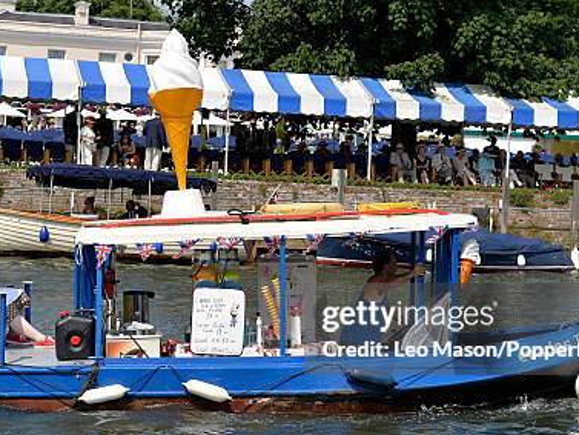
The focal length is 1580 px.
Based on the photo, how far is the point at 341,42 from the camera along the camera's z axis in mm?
45688

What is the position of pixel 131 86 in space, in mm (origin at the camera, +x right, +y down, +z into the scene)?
(-4143, -3422, 41326)

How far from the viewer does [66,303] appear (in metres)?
27.3

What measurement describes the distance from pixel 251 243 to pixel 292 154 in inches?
998

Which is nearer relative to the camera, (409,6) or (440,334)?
(440,334)

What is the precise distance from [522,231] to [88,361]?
80.3 ft

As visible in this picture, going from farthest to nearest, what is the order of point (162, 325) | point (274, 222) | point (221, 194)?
point (221, 194)
point (162, 325)
point (274, 222)

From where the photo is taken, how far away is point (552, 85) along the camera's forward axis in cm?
4566

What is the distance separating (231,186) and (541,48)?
39.8 feet

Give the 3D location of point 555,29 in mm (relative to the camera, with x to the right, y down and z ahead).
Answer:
(8108, -5723, 48770)

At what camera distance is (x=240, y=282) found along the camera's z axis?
16769 millimetres

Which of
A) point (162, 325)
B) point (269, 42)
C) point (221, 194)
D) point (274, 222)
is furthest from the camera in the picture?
point (269, 42)

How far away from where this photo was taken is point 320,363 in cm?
1649

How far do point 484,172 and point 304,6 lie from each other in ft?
23.0

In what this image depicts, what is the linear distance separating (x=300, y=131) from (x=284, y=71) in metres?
6.67

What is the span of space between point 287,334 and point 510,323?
7.88 ft

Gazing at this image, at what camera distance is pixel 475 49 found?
1774 inches

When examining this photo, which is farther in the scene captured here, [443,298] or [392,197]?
[392,197]

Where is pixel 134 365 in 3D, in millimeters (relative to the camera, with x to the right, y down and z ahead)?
(-1620, 1541, 16463)

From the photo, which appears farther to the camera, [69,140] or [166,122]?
[69,140]

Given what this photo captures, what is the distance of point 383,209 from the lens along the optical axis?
16670 millimetres

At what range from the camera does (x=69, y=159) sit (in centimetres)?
4077

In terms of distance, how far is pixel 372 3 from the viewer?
4417 centimetres
